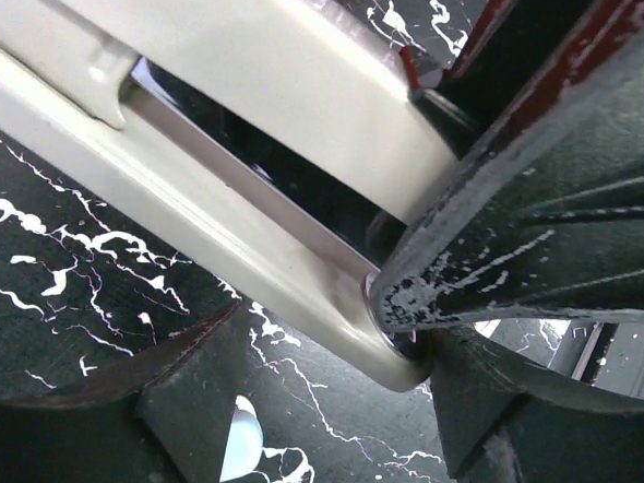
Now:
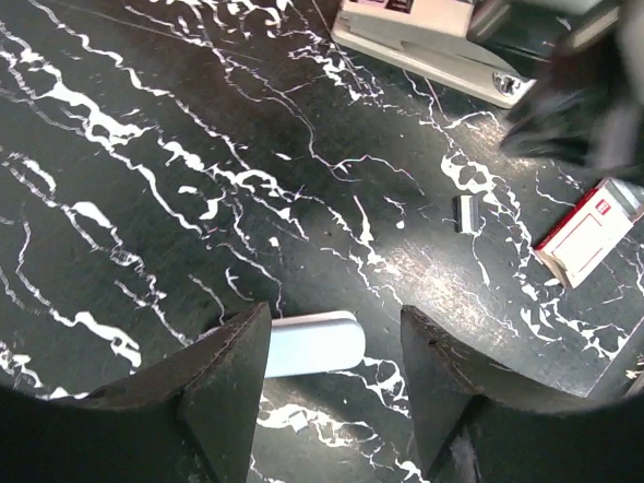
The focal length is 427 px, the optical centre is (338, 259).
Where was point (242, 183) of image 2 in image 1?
[101, 247]
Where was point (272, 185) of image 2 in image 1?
[140, 248]
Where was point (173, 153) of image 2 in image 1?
[2, 213]
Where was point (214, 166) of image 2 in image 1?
[61, 228]
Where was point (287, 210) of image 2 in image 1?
[161, 278]
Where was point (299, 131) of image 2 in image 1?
hidden
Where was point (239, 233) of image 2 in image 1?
[98, 310]
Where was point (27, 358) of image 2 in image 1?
out of view
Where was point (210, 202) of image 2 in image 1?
[56, 274]
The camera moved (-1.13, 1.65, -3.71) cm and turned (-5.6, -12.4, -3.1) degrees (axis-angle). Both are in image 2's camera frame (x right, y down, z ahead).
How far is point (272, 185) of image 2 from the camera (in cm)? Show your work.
Match in image 1: (140, 248)
Lens distortion: small
Corrected for the turn = (140, 248) rotated by (5.6, 12.4, 3.1) degrees = (244, 200)
Shift in x = 244 − 272 = -28 px
Pixels from centre = 244 − 338 = -94 px
Depth = (focal length × move right − pixels from centre × move ahead) ÷ shift = (427 × (-1.13) − (-94) × (-3.71)) ÷ (-28) = (-482.51 − 348.74) ÷ (-28) = -831.25 ÷ (-28) = 29.7 cm
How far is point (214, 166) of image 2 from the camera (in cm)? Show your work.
Match in image 1: (61, 228)
Lens distortion: small
Corrected for the turn = (61, 228) rotated by (5.6, 12.4, 3.1) degrees = (178, 180)
Shift in x = 178 − 214 = -36 px
Pixels from centre = 178 − 338 = -160 px
Depth = (focal length × move right − pixels from centre × move ahead) ÷ shift = (427 × (-1.13) − (-160) × (-3.71)) ÷ (-36) = (-482.51 − 593.6) ÷ (-36) = -1076.11 ÷ (-36) = 29.9 cm
